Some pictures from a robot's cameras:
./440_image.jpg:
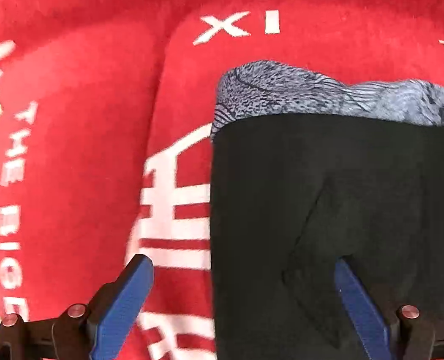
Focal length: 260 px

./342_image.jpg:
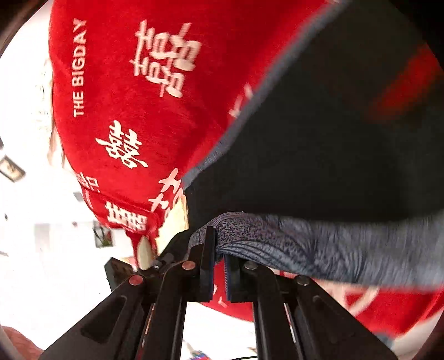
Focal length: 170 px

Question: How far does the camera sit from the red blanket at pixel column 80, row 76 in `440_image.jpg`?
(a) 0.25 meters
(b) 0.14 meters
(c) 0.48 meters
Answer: (a) 0.25 meters

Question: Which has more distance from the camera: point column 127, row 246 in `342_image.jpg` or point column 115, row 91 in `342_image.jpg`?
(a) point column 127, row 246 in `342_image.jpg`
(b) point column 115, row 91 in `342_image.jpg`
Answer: (a) point column 127, row 246 in `342_image.jpg`

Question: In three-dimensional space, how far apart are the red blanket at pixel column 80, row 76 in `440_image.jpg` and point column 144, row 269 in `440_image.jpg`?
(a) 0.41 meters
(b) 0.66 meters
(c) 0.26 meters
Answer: (c) 0.26 meters

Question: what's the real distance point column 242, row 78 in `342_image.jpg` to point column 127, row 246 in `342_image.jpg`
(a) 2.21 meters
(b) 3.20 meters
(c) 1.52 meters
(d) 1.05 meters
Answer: (b) 3.20 meters

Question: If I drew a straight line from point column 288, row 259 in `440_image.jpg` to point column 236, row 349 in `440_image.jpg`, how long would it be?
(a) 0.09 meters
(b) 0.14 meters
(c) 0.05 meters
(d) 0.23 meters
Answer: (c) 0.05 meters

